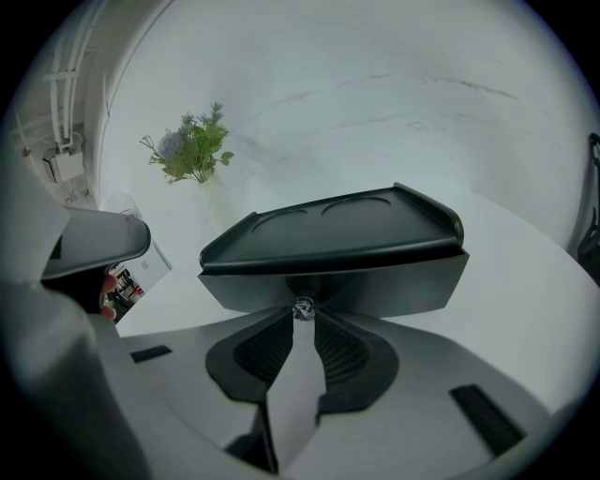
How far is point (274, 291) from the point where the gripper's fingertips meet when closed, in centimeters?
2.4

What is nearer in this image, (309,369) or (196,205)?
(309,369)

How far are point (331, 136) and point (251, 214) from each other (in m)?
0.26

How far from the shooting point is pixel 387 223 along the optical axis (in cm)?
11.6

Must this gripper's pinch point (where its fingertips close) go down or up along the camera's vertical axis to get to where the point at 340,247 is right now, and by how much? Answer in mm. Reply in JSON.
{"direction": "up", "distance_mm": 46}

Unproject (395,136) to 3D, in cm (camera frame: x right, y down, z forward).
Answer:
(20.9, -23.1, 24.4)

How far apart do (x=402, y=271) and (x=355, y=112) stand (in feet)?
1.12

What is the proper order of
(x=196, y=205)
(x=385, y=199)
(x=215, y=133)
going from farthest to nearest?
(x=196, y=205)
(x=215, y=133)
(x=385, y=199)

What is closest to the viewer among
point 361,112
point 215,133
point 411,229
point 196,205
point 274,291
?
point 411,229

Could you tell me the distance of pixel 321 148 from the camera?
303 mm

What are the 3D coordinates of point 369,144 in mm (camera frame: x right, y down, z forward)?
(153, -214, 270)

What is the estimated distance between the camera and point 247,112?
0.29 m

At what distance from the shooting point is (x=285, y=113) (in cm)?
27.5

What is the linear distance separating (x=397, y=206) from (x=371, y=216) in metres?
0.04

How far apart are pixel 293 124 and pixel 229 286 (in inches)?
14.26

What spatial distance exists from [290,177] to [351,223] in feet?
0.93

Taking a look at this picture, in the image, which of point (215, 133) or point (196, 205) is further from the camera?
point (196, 205)

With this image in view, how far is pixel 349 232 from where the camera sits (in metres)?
0.12

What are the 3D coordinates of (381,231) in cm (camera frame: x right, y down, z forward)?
(6.6, -0.7, 11.1)

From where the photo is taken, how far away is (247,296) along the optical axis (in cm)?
13.2

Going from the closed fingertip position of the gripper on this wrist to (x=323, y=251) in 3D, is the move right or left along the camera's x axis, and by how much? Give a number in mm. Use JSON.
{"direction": "right", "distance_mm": 24}

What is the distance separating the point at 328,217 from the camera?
5.85 inches

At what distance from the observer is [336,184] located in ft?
1.11

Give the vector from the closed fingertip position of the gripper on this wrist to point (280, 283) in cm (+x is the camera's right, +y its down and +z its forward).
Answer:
(-1.1, -1.5, 1.0)

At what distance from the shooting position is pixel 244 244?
0.15 metres

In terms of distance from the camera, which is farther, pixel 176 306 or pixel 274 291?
pixel 176 306

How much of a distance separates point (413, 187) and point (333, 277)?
34.8 cm
